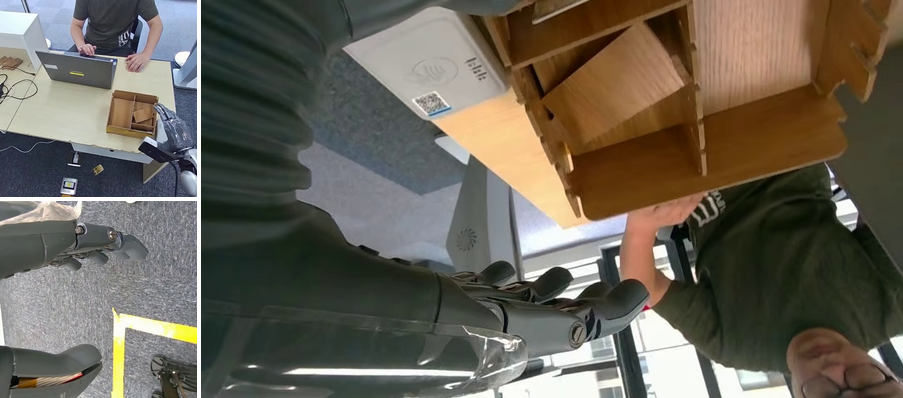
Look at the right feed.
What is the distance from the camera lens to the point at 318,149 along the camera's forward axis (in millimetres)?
1233
